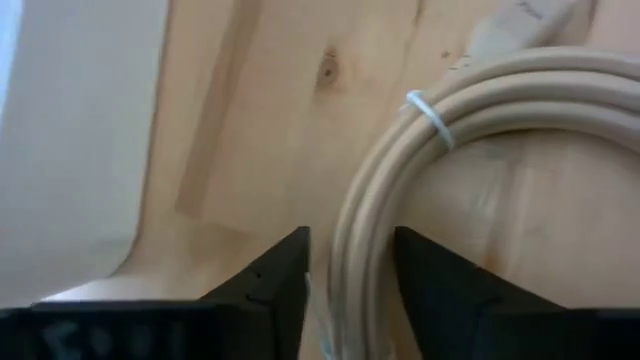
Please report the distance between the lens and the point at column 435, row 289.
A) 26 mm B) 37 mm C) 75 mm D) 52 mm
Answer: C
what is distance of the point at column 454, row 327 to the camera
A) 67 mm B) 34 mm
Answer: A
Distance of the point at column 255, row 89 from the lens?
A) 125 mm B) 57 mm C) 271 mm D) 26 mm
Answer: A
Estimate depth: the point at column 354, row 146.
A) 75 mm B) 115 mm C) 176 mm
Answer: B
Need depth of the point at column 313, row 137 from the camera.
A) 234 mm B) 118 mm
Answer: B
How far from the camera would you say the point at column 365, row 92 is?
A) 116 mm B) 380 mm C) 210 mm
Answer: A
